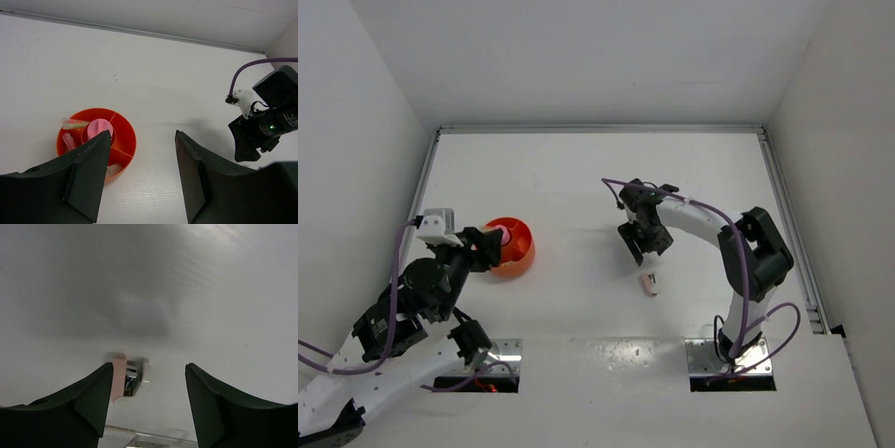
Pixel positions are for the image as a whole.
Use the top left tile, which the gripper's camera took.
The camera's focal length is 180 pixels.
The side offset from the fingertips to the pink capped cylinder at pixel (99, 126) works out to 7.4 centimeters left.
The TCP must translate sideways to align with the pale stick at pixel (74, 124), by 13.4 centimeters left.
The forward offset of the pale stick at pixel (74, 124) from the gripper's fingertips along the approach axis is 12.0 centimeters.
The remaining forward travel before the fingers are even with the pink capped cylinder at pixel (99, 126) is 8.7 centimeters.
